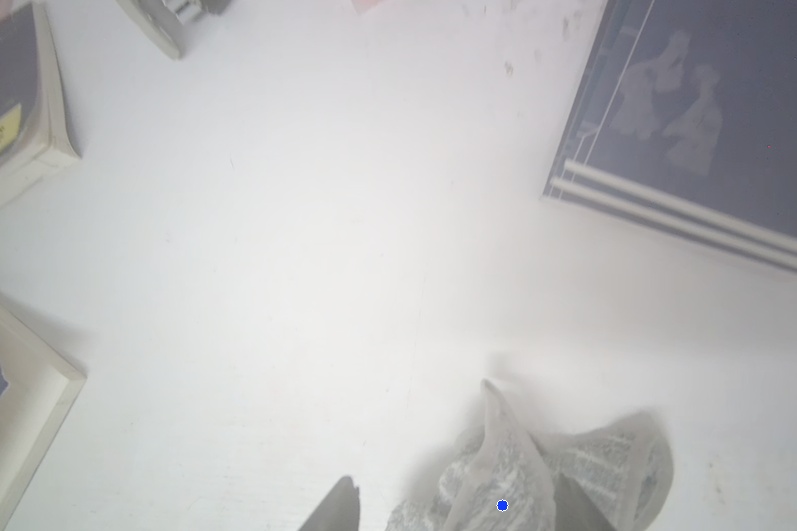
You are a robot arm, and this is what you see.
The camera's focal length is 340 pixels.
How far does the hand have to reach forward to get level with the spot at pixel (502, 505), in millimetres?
About 23 millimetres

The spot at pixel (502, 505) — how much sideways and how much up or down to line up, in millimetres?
21 millimetres to the right / 37 millimetres down

